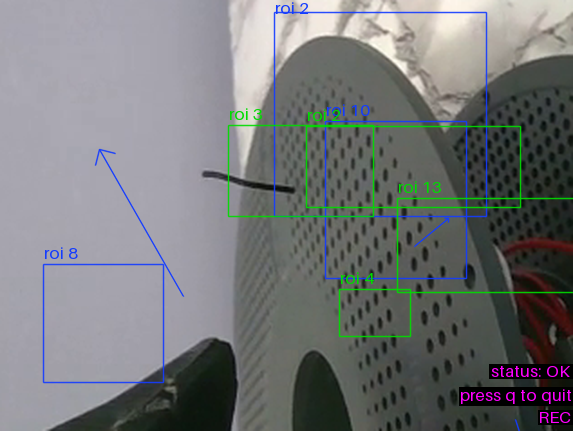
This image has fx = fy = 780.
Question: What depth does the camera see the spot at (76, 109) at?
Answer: 61.8 cm

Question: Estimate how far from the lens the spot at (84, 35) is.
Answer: 63.1 cm

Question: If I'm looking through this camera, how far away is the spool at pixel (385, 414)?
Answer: 14.0 cm

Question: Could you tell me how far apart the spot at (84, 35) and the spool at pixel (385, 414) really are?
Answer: 54.5 cm

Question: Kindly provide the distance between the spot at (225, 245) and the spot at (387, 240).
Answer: 48.5 cm

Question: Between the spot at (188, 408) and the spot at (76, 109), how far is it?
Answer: 52.6 cm

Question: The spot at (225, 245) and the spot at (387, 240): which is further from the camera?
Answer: the spot at (225, 245)

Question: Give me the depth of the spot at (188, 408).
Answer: 12.1 cm

